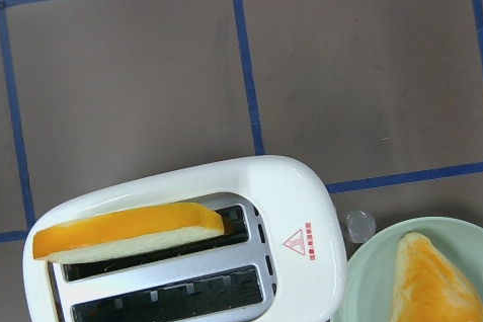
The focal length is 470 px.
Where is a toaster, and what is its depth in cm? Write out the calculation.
Location: (252, 287)
Endpoints: (28, 302), (341, 231)
Span in pixels = sqrt((341 - 28)**2 + (302 - 231)**2) = 321 px
Actual span ~ 21.7 cm
Depth = focal length * actual span / span in pixels = 470 * 21.7 / 321 = 31.8 cm
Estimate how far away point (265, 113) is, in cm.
47.6
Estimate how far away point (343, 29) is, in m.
0.47
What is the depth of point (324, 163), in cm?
47.5
